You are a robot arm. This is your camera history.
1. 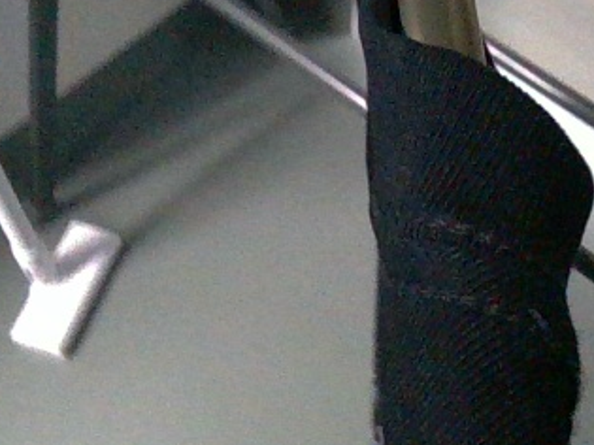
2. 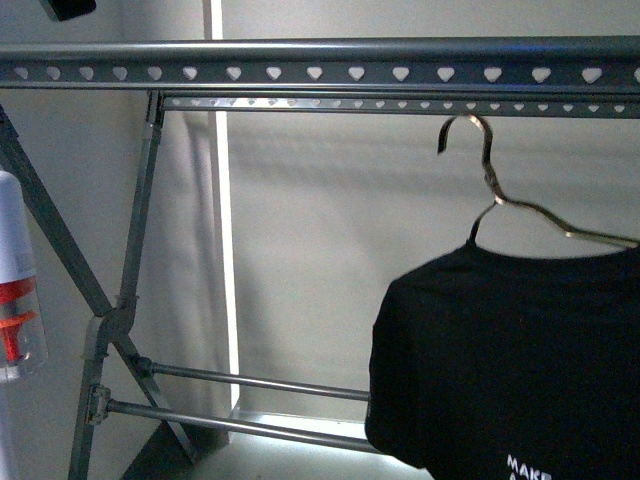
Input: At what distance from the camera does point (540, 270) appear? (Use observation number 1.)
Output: 7.1 centimetres
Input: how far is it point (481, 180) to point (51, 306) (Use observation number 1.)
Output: 112.5 centimetres
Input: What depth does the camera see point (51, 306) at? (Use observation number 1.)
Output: 112.6 centimetres
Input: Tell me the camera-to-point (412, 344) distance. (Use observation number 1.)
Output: 7.2 centimetres
